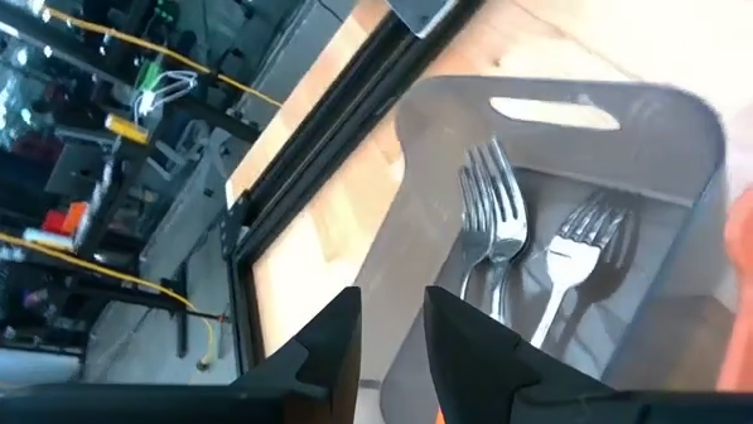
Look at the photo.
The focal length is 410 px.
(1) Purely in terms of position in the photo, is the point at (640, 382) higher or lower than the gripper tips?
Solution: lower
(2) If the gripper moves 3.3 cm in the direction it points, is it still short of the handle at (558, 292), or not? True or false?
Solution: true
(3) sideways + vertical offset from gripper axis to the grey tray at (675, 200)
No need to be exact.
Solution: 13 cm to the right, then 1 cm up
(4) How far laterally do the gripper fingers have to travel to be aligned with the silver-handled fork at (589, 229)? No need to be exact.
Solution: 11 cm to the right
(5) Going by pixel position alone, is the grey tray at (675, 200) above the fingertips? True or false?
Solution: true
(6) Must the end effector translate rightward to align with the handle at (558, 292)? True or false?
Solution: true
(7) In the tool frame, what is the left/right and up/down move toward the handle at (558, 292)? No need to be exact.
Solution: 9 cm to the right, then 4 cm down
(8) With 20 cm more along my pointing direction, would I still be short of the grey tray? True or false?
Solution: false
